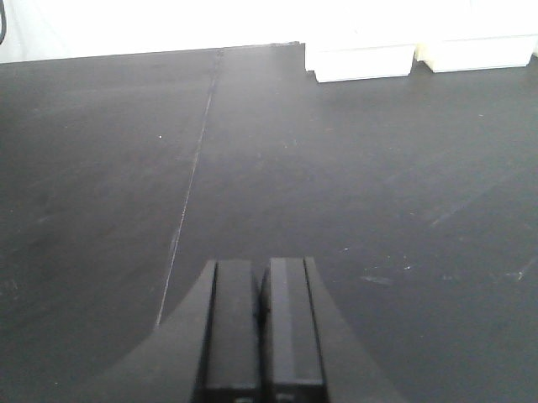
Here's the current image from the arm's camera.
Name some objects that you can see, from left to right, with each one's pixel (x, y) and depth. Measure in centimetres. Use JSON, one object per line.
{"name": "white plastic bin", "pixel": [355, 55], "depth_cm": 55.9}
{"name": "white plastic bin", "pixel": [489, 34], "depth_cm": 53.1}

